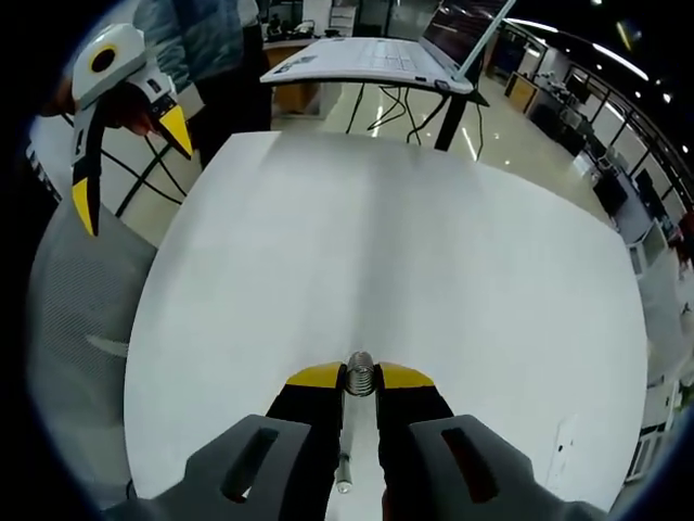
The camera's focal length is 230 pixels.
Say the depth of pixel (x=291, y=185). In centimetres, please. approx. 28.4 centimetres
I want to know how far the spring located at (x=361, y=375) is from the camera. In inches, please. approx. 4.2 inches
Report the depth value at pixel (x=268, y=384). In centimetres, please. approx. 17.7 centimetres
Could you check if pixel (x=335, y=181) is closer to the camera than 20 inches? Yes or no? yes
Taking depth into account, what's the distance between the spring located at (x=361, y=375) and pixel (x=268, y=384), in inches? approx. 4.7 inches
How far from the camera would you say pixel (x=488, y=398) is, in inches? approx. 7.1 inches
